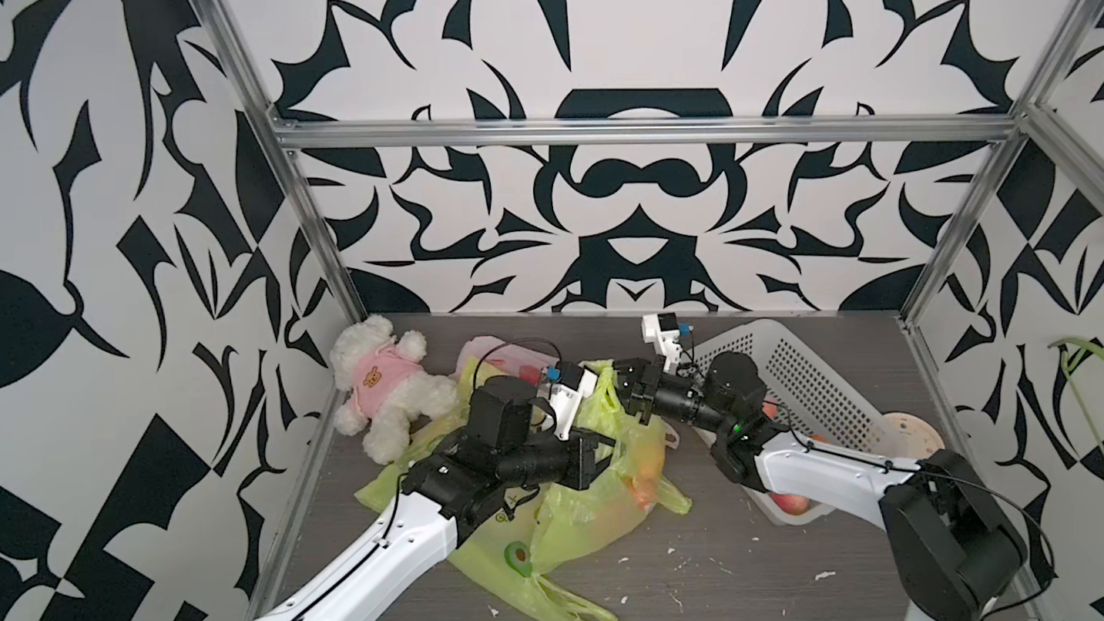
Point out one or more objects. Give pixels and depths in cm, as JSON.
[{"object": "white plush bear pink shirt", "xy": [387, 379], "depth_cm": 100.4}]
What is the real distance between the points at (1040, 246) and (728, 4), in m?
0.61
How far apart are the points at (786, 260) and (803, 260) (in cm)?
3.3
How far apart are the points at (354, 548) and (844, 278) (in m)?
1.05
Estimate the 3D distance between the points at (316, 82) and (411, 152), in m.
0.16
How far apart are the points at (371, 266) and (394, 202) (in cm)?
17.1
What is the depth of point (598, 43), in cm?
85.7
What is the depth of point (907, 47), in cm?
86.3
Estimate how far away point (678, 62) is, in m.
0.89
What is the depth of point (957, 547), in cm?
49.0
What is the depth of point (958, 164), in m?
1.01
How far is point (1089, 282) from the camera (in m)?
0.82
